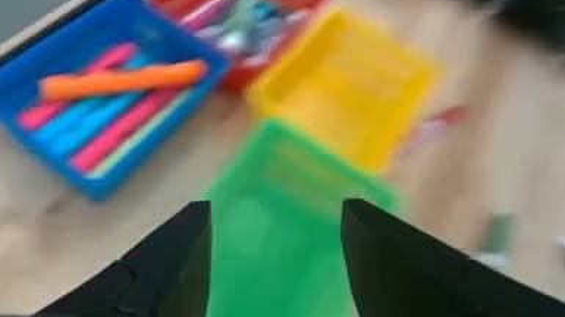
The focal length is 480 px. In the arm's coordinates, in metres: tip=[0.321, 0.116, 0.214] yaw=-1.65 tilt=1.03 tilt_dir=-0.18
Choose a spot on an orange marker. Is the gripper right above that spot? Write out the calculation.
Orange marker: at (106, 82)
Going straight down, the gripper lands: below the picture
Offset right in the picture ≈ -0.083 m
Offset up in the picture ≈ 0.207 m
Picture right, in the arm's axes = (cos(yaw), sin(yaw)) = (cos(-1.65), sin(-1.65)) = (-0.079, -0.997)
Picture up, in the arm's axes = (-sin(yaw), cos(yaw)) = (0.997, -0.079)
Move = offset right · picture right + offset up · picture up = -0.083 · (-0.079, -0.997) + 0.207 · (0.997, -0.079) = (0.213, 0.066) m
New position = tip + move = (0.321, 0.116) + (0.213, 0.066) = (0.534, 0.182) m
Length of the move = √(0.213² + 0.066²) = 0.223 m
Lined up (within 0.02 m)? 0.223 ≥ 0.02, so no
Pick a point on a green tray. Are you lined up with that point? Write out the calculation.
Green tray: at (279, 298)
Going straight down, the gripper lands: below the picture
Offset right in the picture ≈ 0.056 m
Offset up in the picture ≈ 0.068 m
Picture right, in the arm's axes = (cos(yaw), sin(yaw)) = (cos(-1.65), sin(-1.65)) = (-0.079, -0.997)
Picture up, in the arm's axes = (-sin(yaw), cos(yaw)) = (0.997, -0.079)
Move = offset right · picture right + offset up · picture up = 0.056 · (-0.079, -0.997) + 0.068 · (0.997, -0.079) = (0.063, -0.061) m
New position = tip + move = (0.321, 0.116) + (0.063, -0.061) = (0.384, 0.055) m
Length of the move = √(0.063² + (-0.061)²) = 0.088 m
Lined up (within 0.02 m)? 0.088 ≥ 0.02, so no
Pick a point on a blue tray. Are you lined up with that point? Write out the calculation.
Blue tray: at (122, 21)
Going straight down, the gripper lands: below the picture
Offset right in the picture ≈ -0.081 m
Offset up in the picture ≈ 0.278 m
Picture right, in the arm's axes = (cos(yaw), sin(yaw)) = (cos(-1.65), sin(-1.65)) = (-0.079, -0.997)
Picture up, in the arm's axes = (-sin(yaw), cos(yaw)) = (0.997, -0.079)
Move = offset right · picture right + offset up · picture up = -0.081 · (-0.079, -0.997) + 0.278 · (0.997, -0.079) = (0.284, 0.059) m
New position = tip + move = (0.321, 0.116) + (0.284, 0.059) = (0.605, 0.175) m
Length of the move = √(0.284² + 0.059²) = 0.290 m
Lined up (within 0.02 m)? 0.290 ≥ 0.02, so no
